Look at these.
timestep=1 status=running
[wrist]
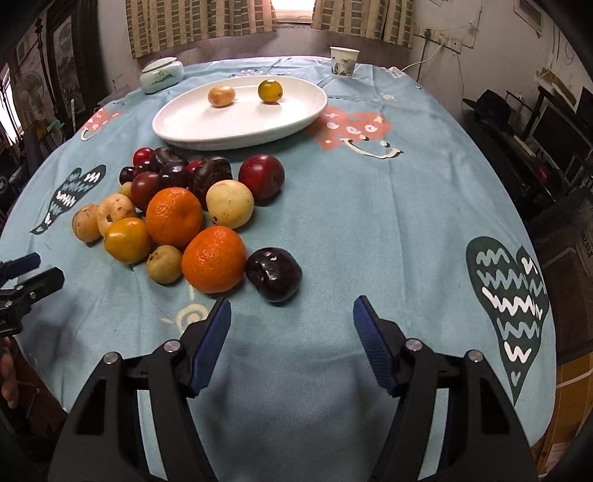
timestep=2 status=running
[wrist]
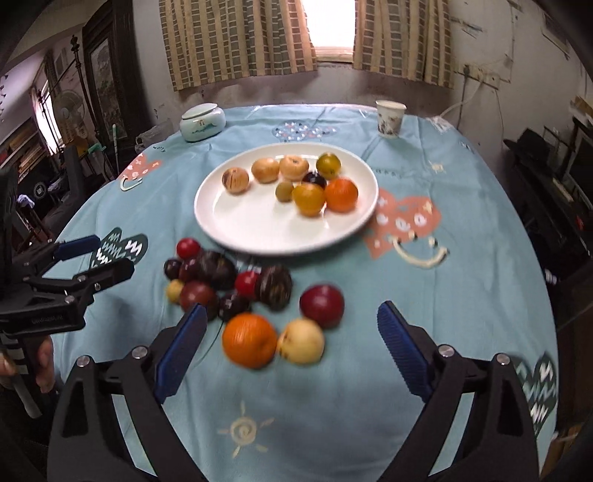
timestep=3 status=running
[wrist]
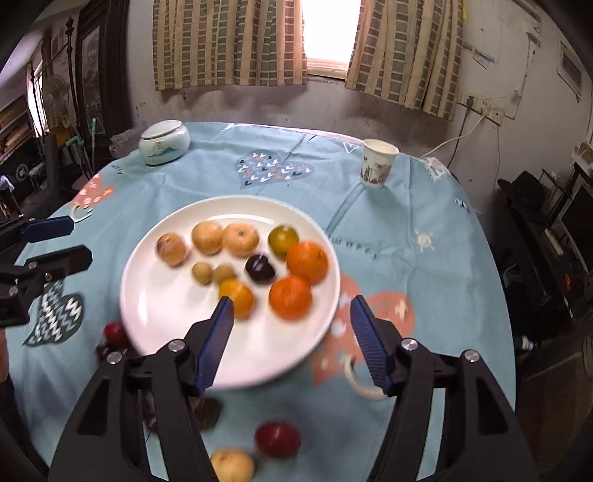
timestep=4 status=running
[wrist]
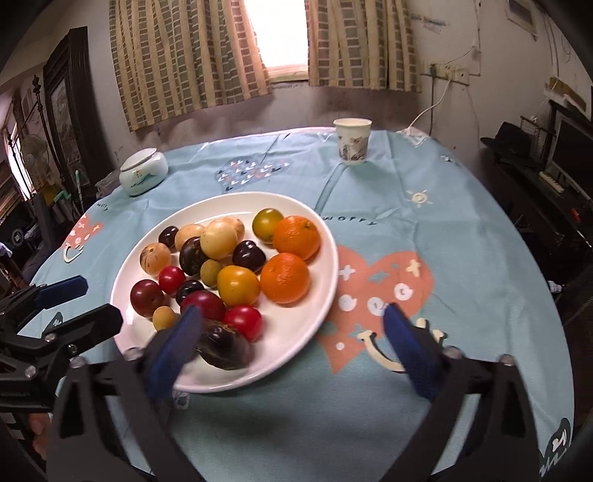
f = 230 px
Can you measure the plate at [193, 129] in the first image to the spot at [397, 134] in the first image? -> 29.0 cm
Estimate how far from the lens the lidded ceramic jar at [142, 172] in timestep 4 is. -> 42.8 cm
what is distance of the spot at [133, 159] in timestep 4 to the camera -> 43.0 cm
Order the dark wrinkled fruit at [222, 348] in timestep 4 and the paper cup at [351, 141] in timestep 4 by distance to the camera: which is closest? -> the dark wrinkled fruit
